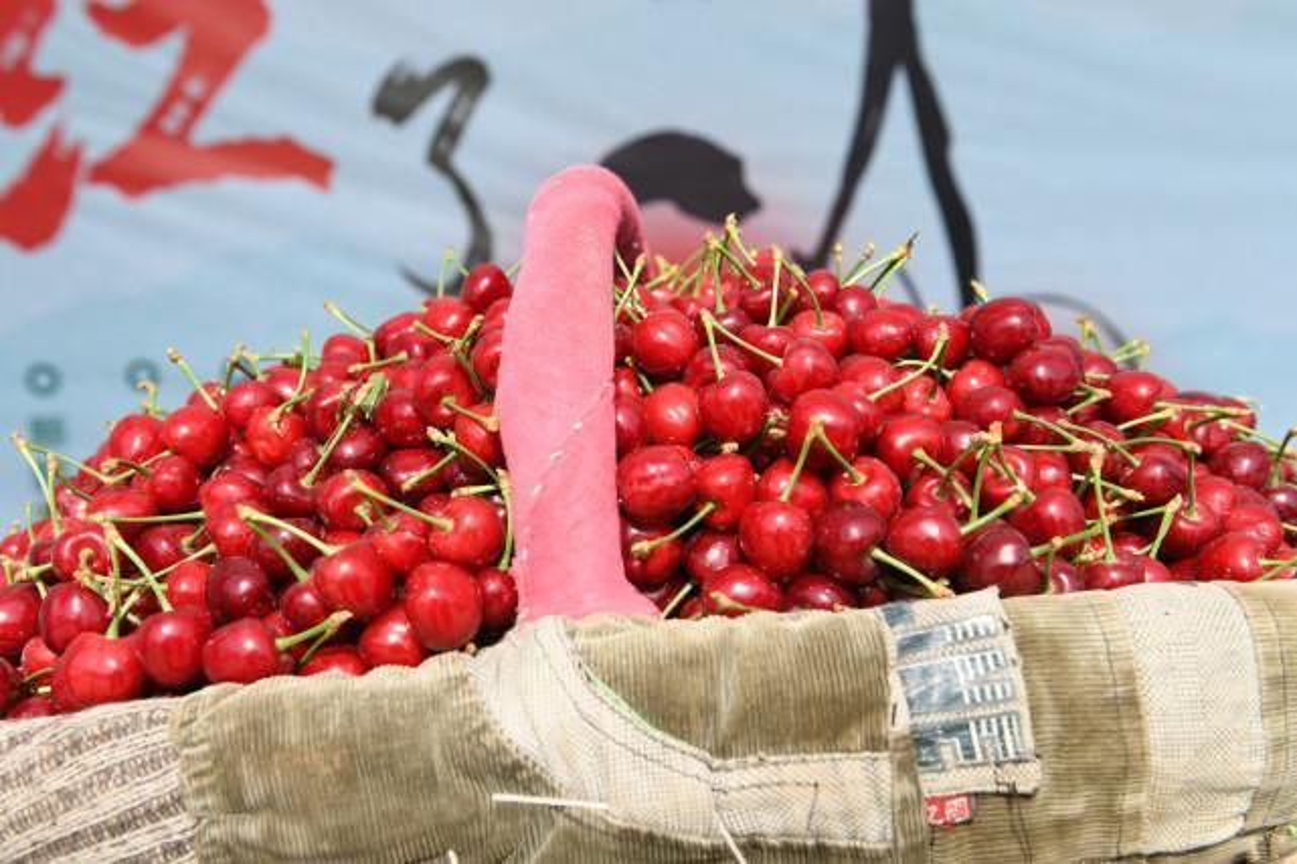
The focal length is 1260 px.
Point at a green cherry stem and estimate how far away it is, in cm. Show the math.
Location: (680, 531)
Opposite edges: (632, 555), (715, 506)
Size in the image = sqrt((715 - 632)^2 + (555 - 506)^2) = 96 px
Physical size: about 2.7 cm
Distance = focal length * physical size / size in the image = 1260 * 2.7 / 96 = 35.4 cm
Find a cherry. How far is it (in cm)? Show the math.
Location: (100, 670)
Opposite edges: (55, 672), (142, 668)
Size in the image = sqrt((142 - 55)^2 + (672 - 668)^2) = 87 px
Physical size: about 2.4 cm
Distance = focal length * physical size / size in the image = 1260 * 2.4 / 87 = 34.8 cm
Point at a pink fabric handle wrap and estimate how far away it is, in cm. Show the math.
Location: (565, 397)
Opposite edges: (561, 612), (569, 170)
Size in the image = sqrt((569 - 561)^2 + (612 - 170)^2) = 442 px
Physical size: about 11.8 cm
Distance = focal length * physical size / size in the image = 1260 * 11.8 / 442 = 33.6 cm
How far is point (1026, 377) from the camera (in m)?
0.398
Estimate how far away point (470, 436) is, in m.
0.370
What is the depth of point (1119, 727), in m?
0.296
